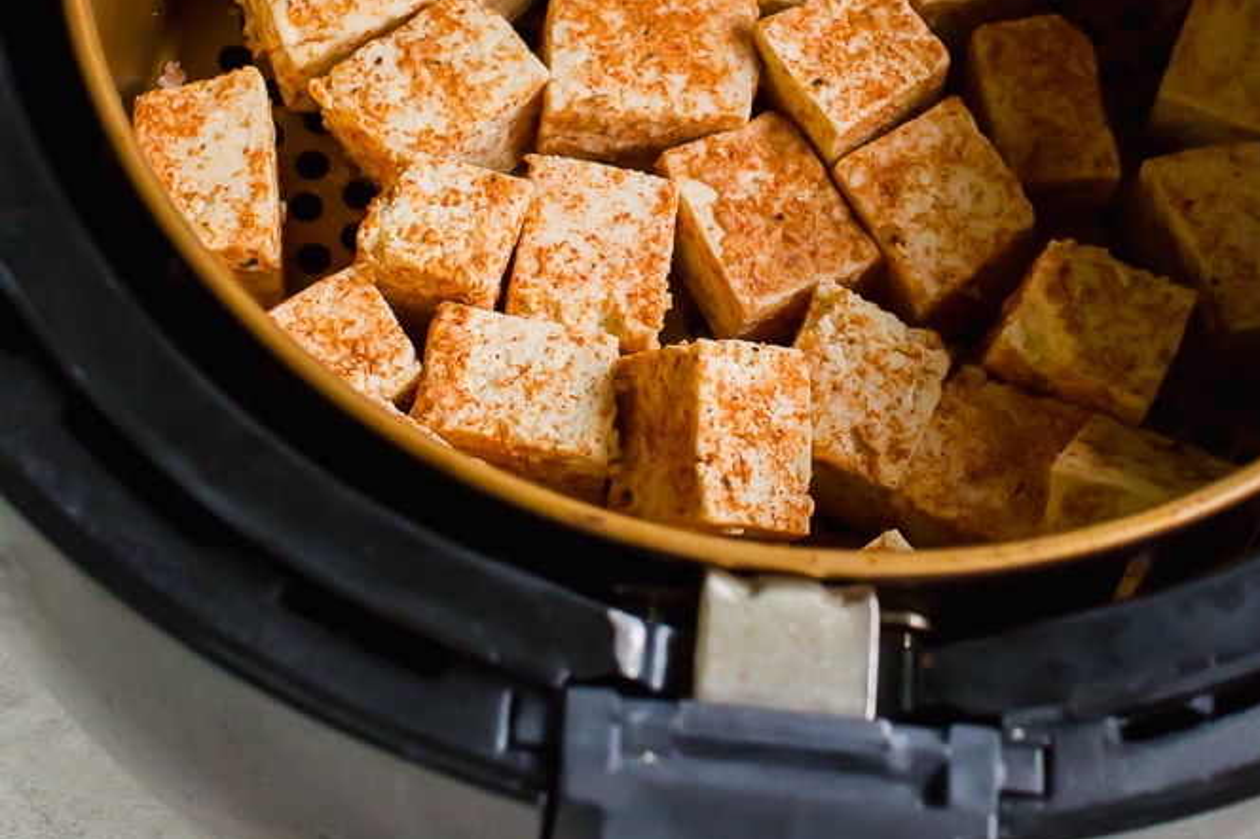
[request] Looking at this photo, what's the depth of the seasoned tofu cube at (866, 399)? [mm] Roughly is fine. Format: JSON
[reply] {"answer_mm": 417}
[request] Length of the seasoned tofu cube at (866, 399) (longest side)? [mm] Roughly is fine. Format: JSON
[reply] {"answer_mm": 34}
